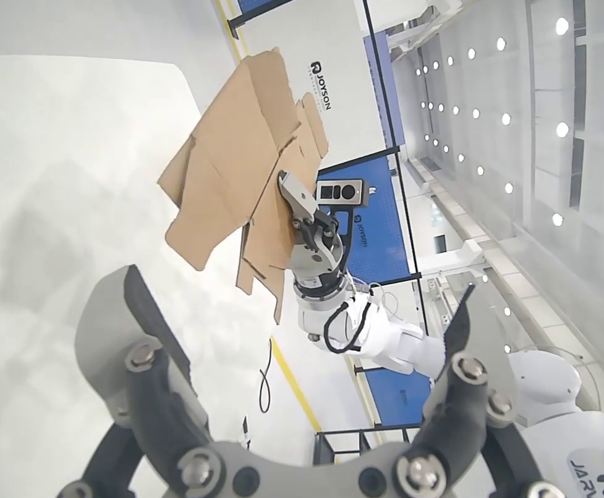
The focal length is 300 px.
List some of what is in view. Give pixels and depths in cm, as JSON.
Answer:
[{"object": "carton", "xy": [238, 172], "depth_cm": 21.5}]

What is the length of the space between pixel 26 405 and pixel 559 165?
17.812 ft

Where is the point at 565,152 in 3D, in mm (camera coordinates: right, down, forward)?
(3535, -1315, 3765)

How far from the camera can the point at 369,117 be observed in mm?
2783

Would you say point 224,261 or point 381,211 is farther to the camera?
point 381,211

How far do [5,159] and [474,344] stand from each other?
0.383m

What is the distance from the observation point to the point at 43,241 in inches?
11.14

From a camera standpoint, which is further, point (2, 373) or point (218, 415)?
point (218, 415)

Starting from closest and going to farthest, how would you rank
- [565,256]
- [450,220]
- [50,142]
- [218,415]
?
[50,142] → [218,415] → [565,256] → [450,220]

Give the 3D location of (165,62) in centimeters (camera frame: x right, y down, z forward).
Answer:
(-73.0, -99.9, 163.9)

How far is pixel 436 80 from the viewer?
6.007 m

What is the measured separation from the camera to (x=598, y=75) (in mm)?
3068

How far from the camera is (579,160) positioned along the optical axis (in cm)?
358.4

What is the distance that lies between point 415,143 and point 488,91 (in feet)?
6.347

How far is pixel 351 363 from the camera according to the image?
12.407ft

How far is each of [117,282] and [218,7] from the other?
3267mm

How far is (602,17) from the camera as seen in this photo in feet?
9.321

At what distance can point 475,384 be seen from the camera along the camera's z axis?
2.89 inches
